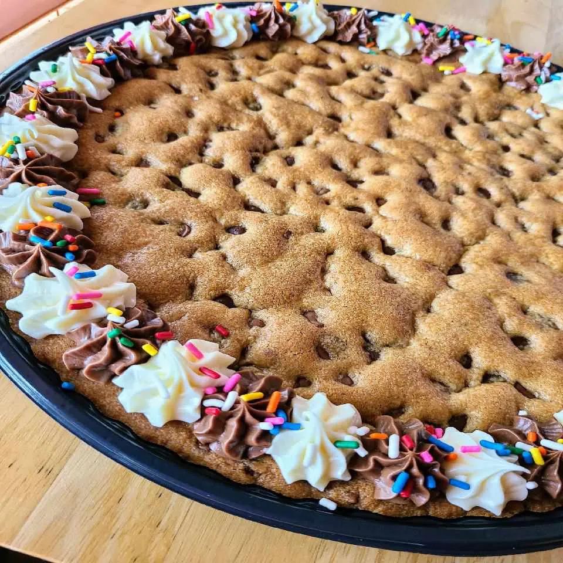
Estimate how far the chocolate frosting rosette at (241, 421) lies from the white frosting rosette at (58, 295) in the physical scene. I need it in cm. 8 centimetres
Find the depth of the spot at (208, 322). I need it in cm. 32 centimetres
Find the distance between the chocolate frosting rosette at (241, 421) and the camera. I need it in cm. 28 centimetres
